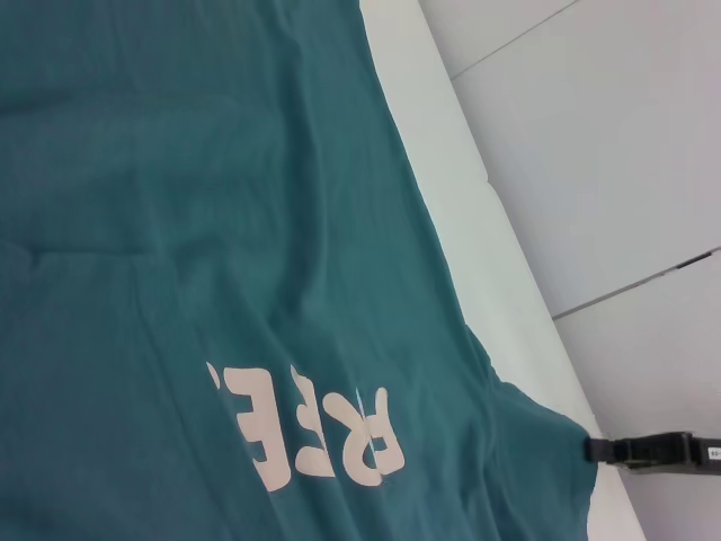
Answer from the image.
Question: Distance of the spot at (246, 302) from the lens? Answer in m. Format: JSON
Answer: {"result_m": 0.336}

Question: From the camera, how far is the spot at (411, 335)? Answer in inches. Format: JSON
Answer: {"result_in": 18.9}

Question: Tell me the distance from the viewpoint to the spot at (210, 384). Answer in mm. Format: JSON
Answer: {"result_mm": 293}

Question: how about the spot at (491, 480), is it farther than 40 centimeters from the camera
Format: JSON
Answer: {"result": true}

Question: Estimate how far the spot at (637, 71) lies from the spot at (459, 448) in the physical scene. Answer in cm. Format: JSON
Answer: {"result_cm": 62.9}

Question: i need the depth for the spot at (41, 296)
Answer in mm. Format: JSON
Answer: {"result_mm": 234}

